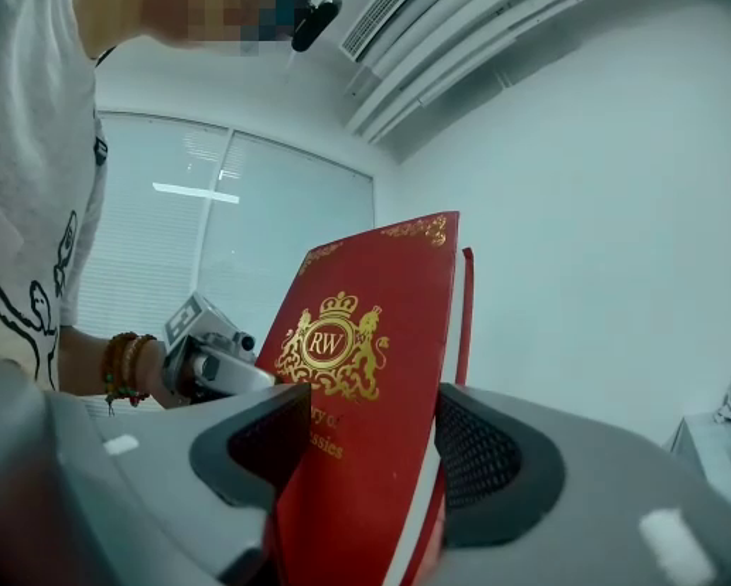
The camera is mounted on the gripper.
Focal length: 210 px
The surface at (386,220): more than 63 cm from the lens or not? Yes.
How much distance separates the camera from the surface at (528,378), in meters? 0.824 m.
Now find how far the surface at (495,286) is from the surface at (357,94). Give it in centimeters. 193.1 cm.
